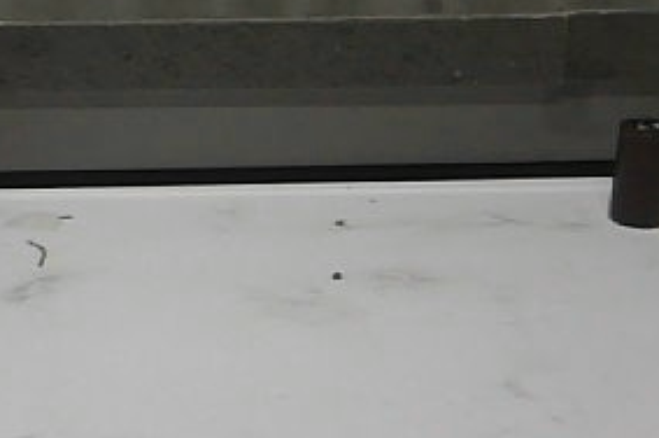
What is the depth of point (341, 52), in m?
0.62
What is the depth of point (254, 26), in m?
0.62
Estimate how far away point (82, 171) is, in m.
0.67
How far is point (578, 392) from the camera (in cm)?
45.1
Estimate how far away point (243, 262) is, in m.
0.57
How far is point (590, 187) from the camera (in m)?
0.65
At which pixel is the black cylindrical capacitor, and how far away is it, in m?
(646, 152), 0.576 m
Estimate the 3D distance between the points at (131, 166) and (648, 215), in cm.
28.7
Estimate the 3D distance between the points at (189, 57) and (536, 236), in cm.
20.9
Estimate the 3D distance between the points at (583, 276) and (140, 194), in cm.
24.9
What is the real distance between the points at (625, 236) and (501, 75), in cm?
11.2
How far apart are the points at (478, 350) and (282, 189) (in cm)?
20.7
